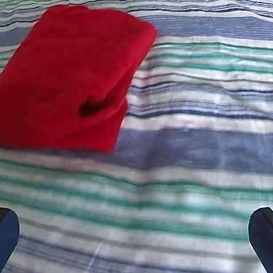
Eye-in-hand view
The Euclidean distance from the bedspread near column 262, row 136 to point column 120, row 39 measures twenty-one centimetres.
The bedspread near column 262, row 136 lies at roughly twenty-six centimetres from the camera.
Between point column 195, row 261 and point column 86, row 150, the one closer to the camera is point column 195, row 261.
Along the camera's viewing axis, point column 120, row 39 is thirty-four centimetres out.
